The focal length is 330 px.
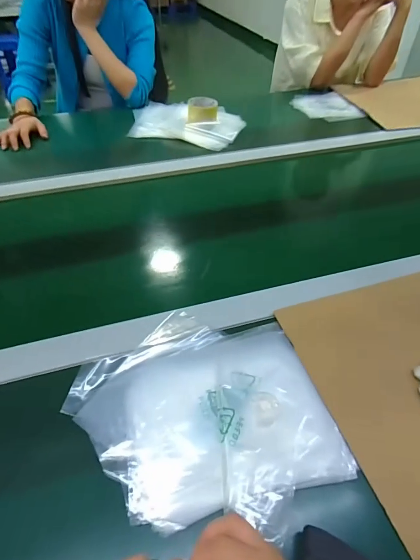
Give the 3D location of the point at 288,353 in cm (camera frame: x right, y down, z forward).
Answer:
(10.1, 9.5, 42.6)

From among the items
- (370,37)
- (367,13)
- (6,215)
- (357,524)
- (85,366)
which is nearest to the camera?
(357,524)

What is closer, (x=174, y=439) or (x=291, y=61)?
(x=174, y=439)

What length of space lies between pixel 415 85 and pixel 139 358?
1337mm

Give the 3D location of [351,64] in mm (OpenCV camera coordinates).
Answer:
(511, -776, 1189)

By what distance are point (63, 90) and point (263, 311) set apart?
3.712 ft

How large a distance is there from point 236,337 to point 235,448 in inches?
5.59

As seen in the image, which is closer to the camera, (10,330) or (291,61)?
(10,330)

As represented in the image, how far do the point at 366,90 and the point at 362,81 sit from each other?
0.117 feet

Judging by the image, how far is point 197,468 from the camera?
0.331m

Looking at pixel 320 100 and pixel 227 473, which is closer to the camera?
pixel 227 473

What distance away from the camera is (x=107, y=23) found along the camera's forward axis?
998 millimetres

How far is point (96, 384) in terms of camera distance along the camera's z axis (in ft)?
1.321

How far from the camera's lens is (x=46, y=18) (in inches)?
38.69

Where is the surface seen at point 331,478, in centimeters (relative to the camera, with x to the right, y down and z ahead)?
(12.2, 20.0, 33.3)

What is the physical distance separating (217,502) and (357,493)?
0.460ft

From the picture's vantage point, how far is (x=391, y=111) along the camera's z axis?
1.201 m

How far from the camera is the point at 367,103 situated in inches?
48.10

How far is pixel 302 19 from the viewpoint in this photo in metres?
1.052

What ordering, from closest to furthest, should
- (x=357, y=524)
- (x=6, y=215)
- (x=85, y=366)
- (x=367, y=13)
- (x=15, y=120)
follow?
(x=357, y=524)
(x=85, y=366)
(x=6, y=215)
(x=15, y=120)
(x=367, y=13)

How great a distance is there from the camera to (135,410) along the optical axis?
372mm

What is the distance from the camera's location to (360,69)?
116.7 centimetres

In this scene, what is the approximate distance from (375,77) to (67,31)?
3.356ft
